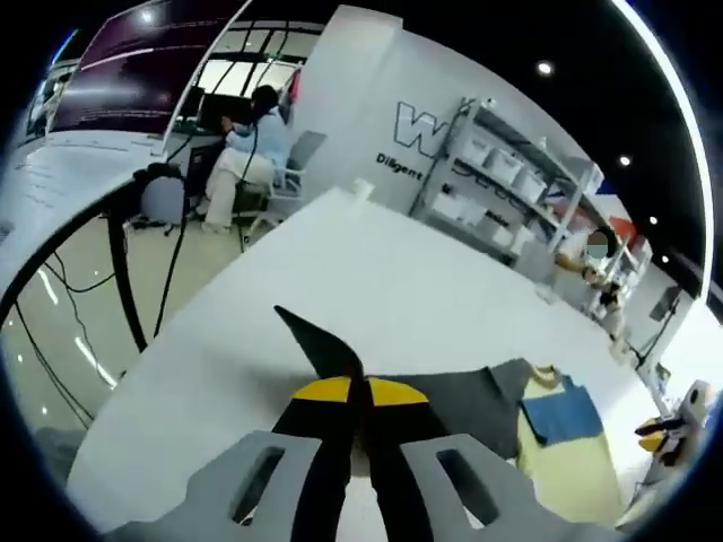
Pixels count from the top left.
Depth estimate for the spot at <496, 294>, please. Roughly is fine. I'd say 0.6m.
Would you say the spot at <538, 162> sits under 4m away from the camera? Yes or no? yes
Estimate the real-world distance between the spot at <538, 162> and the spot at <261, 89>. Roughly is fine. My estimate is 2.8m.
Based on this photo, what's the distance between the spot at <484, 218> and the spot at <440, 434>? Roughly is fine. Looks like 2.7m.
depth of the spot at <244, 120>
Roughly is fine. It's roughly 1.5m from the lens.
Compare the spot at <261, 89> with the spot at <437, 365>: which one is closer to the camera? It's the spot at <437, 365>.
